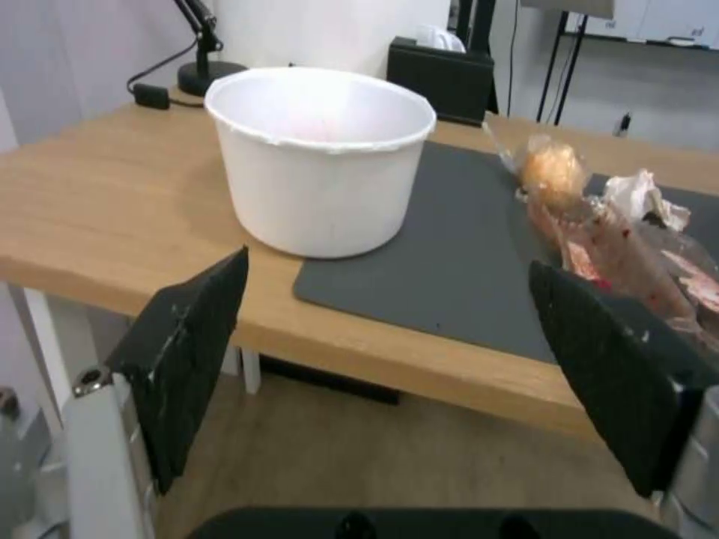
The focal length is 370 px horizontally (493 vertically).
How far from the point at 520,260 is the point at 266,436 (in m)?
0.941

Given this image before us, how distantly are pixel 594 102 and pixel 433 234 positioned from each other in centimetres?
295.2

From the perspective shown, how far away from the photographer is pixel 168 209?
0.399 meters

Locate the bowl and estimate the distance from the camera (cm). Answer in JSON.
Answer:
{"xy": [322, 160], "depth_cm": 30.0}

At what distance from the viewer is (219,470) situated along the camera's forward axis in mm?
1027

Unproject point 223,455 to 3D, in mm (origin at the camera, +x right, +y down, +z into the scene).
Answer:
(-390, 402, 1058)

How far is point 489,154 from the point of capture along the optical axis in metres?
0.609

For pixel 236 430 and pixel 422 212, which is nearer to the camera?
pixel 422 212

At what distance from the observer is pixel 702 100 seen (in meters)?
2.530

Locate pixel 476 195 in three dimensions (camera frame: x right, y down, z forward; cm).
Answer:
(16.0, -7.7, 48.7)

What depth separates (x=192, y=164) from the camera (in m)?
0.485

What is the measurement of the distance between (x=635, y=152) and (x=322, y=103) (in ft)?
2.066

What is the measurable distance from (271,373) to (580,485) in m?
1.023

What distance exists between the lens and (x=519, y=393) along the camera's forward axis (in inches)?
10.49

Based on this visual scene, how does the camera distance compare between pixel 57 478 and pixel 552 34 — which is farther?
pixel 552 34

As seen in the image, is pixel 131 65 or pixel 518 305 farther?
pixel 131 65

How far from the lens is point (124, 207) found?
394mm

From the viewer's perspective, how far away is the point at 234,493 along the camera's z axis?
99.2 centimetres
